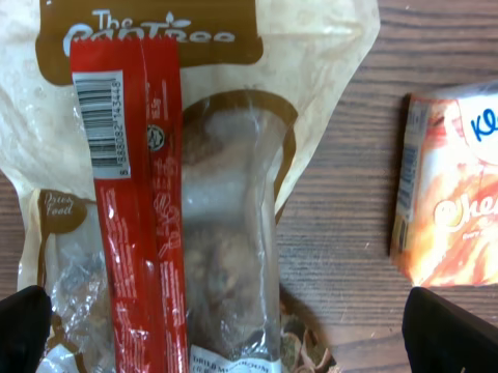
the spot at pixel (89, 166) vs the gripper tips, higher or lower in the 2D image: higher
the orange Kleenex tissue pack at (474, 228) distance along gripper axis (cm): 3.3
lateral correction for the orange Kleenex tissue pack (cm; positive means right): 9.3
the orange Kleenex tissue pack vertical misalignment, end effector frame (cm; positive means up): 0.5
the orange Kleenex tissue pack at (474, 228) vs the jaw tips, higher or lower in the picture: higher
